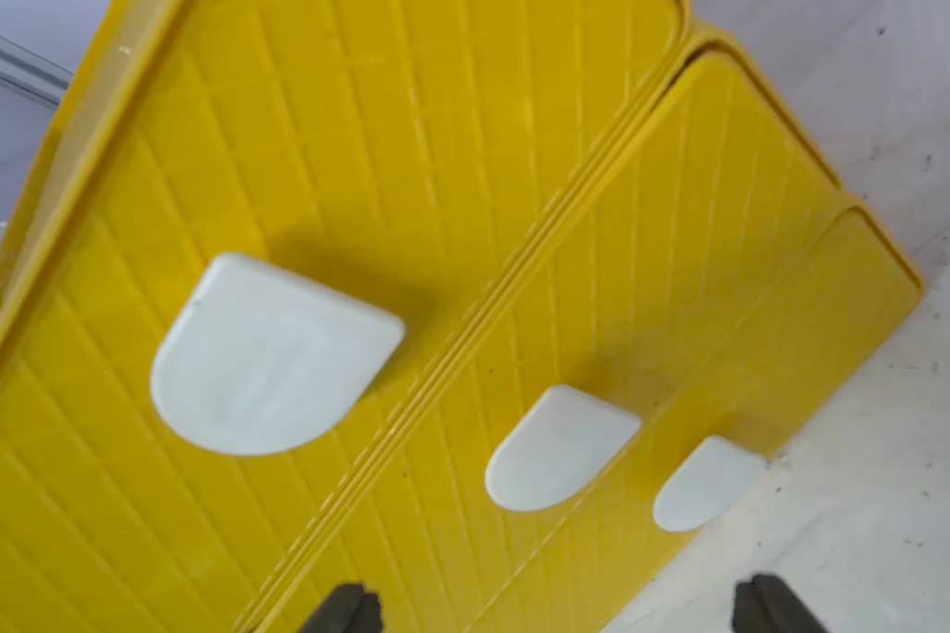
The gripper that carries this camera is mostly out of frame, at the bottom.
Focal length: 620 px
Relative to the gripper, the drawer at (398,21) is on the left.
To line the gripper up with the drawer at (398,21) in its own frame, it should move 1.0 inches to the left and 3.0 inches up.
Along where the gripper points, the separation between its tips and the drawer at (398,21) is 1.5 inches.
